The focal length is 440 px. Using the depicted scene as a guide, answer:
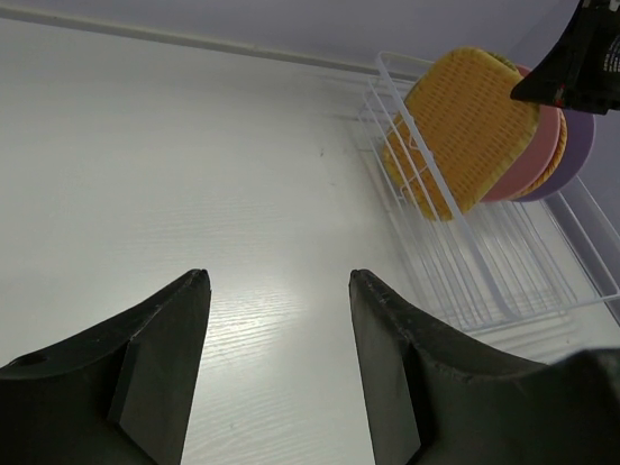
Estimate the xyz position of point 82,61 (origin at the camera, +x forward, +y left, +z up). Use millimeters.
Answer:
(519, 276, 208)

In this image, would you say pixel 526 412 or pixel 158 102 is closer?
pixel 526 412

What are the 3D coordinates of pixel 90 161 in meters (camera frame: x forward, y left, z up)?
(0.450, 0.230, 0.075)

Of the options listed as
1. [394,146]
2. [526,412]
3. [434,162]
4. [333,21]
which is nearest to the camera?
[526,412]

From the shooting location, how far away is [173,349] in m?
0.105

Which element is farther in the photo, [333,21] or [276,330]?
[333,21]

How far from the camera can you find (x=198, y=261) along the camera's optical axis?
1.457 ft

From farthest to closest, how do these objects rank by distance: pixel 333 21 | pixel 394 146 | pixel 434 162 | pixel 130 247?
pixel 333 21 > pixel 394 146 > pixel 434 162 > pixel 130 247

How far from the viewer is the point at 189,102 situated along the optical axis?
1.833 feet

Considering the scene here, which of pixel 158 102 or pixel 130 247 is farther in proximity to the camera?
pixel 158 102

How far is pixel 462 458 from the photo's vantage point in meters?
0.061

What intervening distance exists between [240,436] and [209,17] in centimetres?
57.3

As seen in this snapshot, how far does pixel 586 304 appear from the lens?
2.187 ft

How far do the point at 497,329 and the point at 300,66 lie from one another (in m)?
0.494

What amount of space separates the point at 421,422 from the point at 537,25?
1.006m

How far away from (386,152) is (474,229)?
185 mm

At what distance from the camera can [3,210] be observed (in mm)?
385

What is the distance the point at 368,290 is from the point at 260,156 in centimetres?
46.4

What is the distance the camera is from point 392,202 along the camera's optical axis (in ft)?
2.067

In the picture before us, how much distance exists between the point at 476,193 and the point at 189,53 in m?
0.431

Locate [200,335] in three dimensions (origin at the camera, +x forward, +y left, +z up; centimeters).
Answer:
(13.4, 3.4, -3.1)

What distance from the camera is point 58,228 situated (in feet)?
1.309

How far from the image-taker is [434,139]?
1.919 feet
